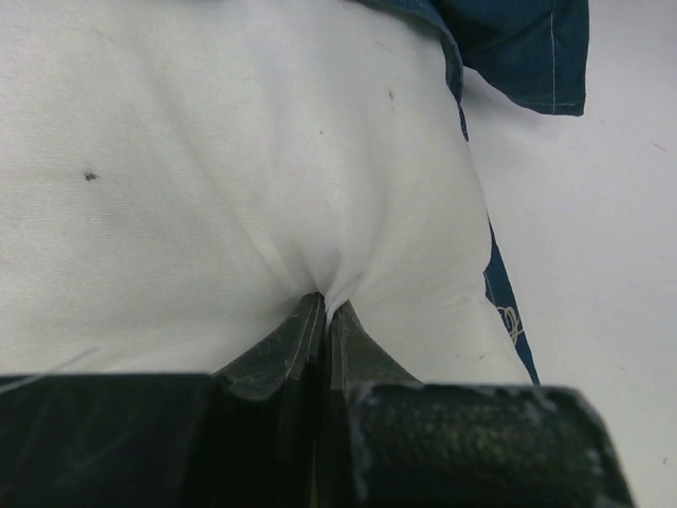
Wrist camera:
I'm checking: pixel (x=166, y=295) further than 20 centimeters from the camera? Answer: Nope.
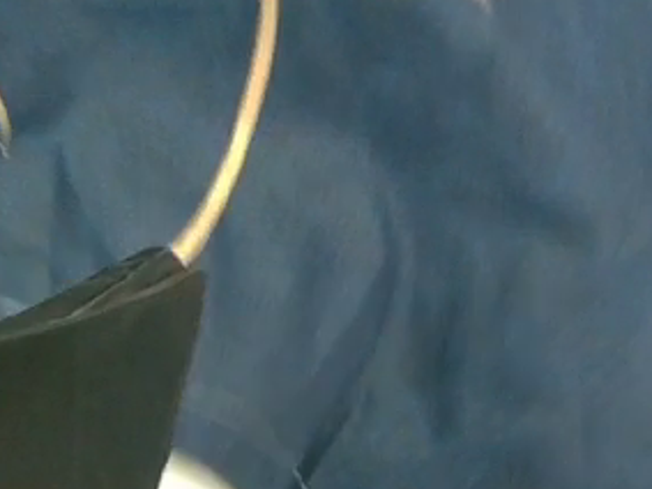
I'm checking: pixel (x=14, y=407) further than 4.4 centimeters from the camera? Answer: Yep.
